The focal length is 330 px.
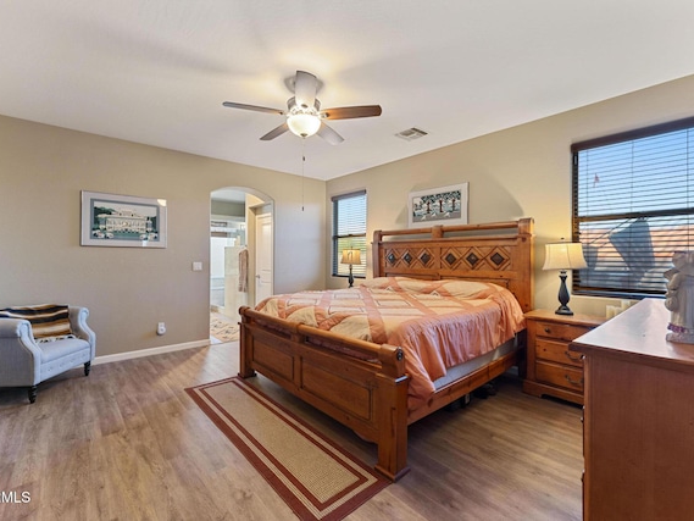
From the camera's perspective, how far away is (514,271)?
3569mm

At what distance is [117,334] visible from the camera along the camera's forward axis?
3.85 m

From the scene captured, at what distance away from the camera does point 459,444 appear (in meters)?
2.29

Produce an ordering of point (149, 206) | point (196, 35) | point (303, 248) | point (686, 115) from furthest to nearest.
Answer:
point (303, 248)
point (149, 206)
point (686, 115)
point (196, 35)

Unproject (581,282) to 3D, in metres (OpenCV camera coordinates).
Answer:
(2.30, 0.22, 3.32)

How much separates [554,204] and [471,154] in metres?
1.15

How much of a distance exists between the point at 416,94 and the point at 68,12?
2.52 m

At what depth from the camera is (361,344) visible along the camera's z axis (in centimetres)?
209

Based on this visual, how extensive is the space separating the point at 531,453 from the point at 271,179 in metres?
4.72

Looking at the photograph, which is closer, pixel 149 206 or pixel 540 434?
pixel 540 434

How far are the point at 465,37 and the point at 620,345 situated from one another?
2.07 metres

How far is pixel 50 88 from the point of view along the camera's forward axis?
2.69 m

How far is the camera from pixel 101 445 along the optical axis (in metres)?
2.14

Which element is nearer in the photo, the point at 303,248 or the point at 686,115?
the point at 686,115

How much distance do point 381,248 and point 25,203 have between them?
4.28 meters

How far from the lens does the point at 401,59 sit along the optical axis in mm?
2416

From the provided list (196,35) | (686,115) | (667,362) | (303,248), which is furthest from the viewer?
(303,248)

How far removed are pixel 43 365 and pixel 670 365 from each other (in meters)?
4.11

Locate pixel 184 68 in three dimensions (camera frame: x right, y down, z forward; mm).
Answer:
(-1253, -1475, 2453)

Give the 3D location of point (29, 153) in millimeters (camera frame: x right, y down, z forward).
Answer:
(-3377, -1143, 3315)

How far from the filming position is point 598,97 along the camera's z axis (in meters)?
3.05

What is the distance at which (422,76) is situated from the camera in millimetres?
2649
